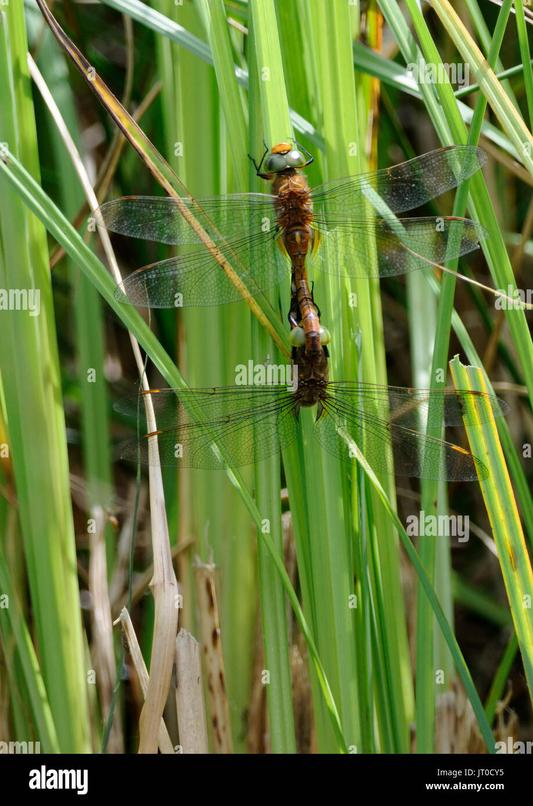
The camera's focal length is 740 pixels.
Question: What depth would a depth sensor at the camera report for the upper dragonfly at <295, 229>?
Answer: 0.178 m

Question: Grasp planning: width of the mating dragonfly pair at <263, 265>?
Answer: 0.095 m

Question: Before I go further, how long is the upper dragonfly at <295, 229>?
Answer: 0.092 m

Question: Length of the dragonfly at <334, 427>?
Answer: 0.092 m

